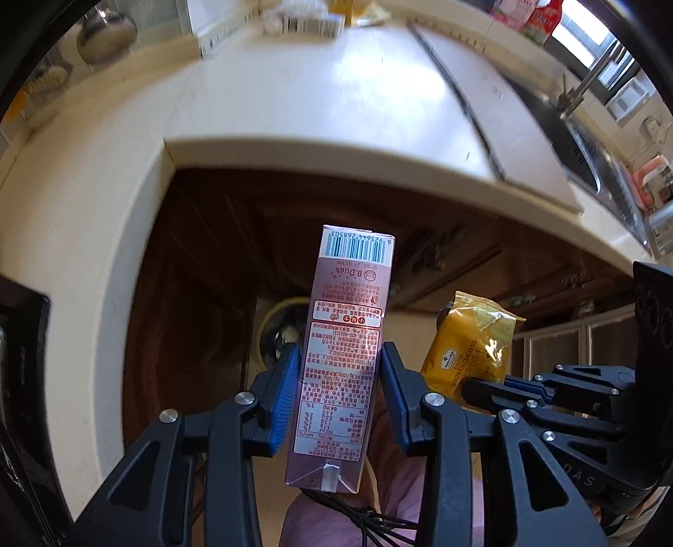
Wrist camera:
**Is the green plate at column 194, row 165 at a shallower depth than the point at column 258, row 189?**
I don't see a green plate.

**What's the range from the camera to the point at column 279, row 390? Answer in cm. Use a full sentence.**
From the viewpoint of this photo, the point at column 279, row 390 is 8.7 centimeters away.

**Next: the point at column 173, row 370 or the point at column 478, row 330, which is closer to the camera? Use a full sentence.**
Of the point at column 478, row 330 and the point at column 173, row 370, the one nearer the lens is the point at column 478, row 330.

